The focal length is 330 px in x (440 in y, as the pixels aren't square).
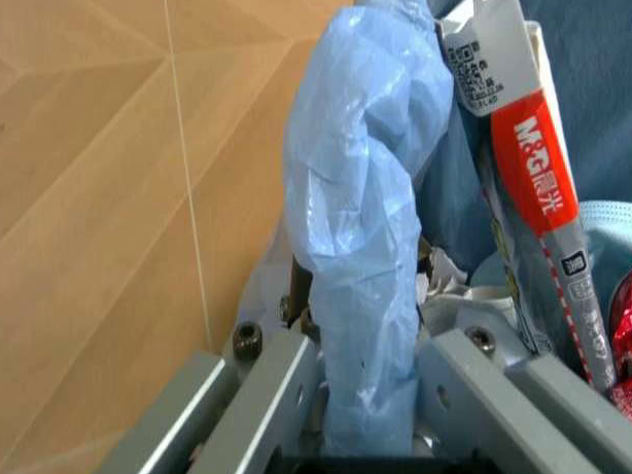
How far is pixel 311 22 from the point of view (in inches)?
24.07

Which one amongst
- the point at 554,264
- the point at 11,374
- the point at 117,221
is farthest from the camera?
the point at 117,221

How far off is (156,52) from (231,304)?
34.8cm

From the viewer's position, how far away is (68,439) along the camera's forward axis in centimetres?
32.8

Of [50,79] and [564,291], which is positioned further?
[50,79]

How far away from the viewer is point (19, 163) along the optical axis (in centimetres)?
42.4

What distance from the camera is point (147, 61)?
519 mm

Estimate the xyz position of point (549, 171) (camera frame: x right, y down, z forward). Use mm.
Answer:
(77, -16, 109)

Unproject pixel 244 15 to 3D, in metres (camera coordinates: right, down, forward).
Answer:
(-0.128, -0.298, 0.590)

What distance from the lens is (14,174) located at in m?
0.418

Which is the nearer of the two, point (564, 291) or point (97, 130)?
point (564, 291)

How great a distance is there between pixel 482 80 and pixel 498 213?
43mm

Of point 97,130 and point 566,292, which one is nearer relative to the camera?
point 566,292

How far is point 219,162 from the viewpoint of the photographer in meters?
0.471

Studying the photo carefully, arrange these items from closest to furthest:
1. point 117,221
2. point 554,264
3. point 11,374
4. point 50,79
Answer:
point 554,264
point 11,374
point 117,221
point 50,79

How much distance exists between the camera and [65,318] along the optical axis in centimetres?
36.6

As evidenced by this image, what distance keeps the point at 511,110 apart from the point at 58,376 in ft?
1.430

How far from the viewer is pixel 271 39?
1.899 ft

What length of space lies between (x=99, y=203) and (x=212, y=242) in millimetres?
151

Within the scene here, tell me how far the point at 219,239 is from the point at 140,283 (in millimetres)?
101

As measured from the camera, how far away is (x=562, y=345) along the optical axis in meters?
0.140

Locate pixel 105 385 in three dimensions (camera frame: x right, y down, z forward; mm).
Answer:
(-225, 119, 350)

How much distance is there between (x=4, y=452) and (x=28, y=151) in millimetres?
280
